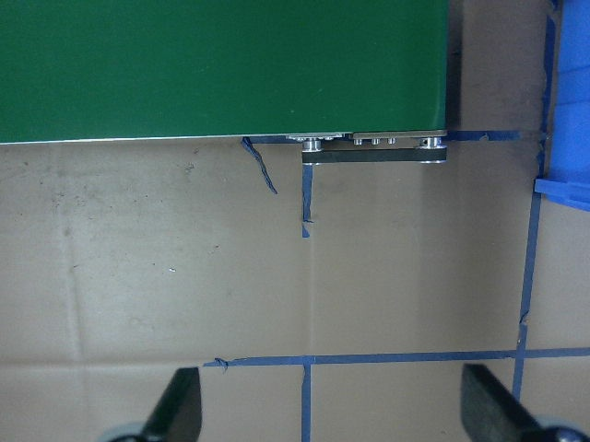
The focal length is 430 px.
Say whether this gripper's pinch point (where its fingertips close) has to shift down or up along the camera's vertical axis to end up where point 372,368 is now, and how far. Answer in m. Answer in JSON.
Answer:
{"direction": "down", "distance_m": 0.107}

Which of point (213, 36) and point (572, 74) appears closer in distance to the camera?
point (213, 36)

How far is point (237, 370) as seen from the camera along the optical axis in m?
0.473

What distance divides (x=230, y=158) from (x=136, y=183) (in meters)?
0.097

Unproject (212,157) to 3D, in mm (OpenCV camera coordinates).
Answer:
(-85, -64, 429)

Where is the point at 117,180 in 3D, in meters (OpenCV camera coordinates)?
(-0.180, -0.041, 0.431)

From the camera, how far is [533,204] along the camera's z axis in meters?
0.449

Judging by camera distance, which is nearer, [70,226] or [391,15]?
[391,15]

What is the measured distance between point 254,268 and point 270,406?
16.2cm

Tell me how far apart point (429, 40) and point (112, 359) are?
446 millimetres

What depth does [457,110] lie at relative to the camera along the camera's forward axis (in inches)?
16.85

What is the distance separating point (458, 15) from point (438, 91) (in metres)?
0.110

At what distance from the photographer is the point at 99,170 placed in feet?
1.405

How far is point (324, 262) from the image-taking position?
0.454 meters

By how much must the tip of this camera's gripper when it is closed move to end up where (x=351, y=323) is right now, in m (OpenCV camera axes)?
(0.048, 0.054, 0.307)

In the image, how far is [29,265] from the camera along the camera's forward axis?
17.48 inches

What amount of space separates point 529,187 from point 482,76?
0.409 feet

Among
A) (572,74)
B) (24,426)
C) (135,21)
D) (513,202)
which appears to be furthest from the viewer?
(24,426)

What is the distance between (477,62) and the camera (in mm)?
420

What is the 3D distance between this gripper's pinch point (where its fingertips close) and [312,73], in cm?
26.4

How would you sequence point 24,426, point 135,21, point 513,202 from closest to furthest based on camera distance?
point 135,21 < point 513,202 < point 24,426

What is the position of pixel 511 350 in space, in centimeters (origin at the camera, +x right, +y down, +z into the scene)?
(24.0, 14.5, 47.9)

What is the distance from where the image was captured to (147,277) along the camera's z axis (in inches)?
17.75

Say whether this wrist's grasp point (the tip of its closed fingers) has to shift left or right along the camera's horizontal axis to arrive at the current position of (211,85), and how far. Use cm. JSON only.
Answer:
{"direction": "left", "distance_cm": 8.2}

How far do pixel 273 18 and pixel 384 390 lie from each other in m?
0.398

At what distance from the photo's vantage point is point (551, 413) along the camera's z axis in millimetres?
495

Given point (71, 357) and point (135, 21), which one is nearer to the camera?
point (135, 21)
